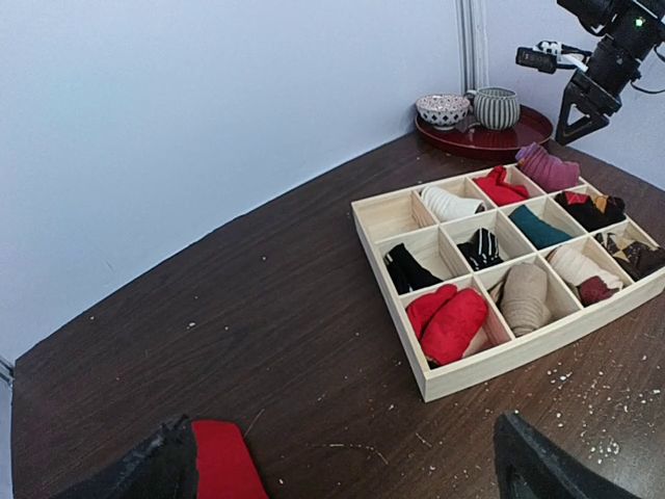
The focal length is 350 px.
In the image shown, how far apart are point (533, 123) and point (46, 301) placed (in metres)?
1.025

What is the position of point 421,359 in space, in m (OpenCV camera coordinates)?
(0.066, 0.083, 0.280)

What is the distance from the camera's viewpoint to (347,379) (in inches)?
13.04

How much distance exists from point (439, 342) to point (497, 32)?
29.35 inches

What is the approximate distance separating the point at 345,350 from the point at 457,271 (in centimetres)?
15.0

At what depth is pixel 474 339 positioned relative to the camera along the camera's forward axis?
0.334 metres

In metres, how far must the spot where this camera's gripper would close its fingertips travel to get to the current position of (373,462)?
0.214

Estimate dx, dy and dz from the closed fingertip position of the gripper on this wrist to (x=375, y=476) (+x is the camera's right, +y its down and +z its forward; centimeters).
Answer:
(2.7, 13.1, 16.3)

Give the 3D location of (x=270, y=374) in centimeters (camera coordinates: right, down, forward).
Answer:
(-7.5, 12.1, 35.0)

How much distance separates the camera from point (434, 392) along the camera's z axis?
0.288m

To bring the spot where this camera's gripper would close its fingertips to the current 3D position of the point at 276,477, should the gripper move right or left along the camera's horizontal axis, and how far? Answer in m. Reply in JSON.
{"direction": "left", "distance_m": 0.059}

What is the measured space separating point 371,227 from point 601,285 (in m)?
0.298

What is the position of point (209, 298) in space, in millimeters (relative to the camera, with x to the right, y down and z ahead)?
(-181, 53, 451)

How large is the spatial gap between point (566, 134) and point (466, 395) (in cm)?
34.1

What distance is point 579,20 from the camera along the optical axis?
287 mm

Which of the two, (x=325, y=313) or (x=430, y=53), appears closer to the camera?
(x=325, y=313)

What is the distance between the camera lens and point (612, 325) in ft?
0.994

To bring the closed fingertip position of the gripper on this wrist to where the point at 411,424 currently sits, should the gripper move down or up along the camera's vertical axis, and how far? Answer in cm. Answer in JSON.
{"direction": "down", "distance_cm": 9.5}

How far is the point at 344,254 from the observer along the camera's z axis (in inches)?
18.38

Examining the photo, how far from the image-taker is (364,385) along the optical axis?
1.063 ft

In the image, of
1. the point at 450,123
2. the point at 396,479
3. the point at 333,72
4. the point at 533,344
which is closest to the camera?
the point at 396,479

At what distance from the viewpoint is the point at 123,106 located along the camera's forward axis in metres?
0.398

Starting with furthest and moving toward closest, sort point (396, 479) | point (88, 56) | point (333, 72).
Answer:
point (333, 72) > point (88, 56) > point (396, 479)

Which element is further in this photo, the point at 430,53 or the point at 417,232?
the point at 430,53

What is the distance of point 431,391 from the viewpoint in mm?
284

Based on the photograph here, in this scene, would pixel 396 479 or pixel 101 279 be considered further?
pixel 101 279

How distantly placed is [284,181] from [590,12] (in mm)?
550
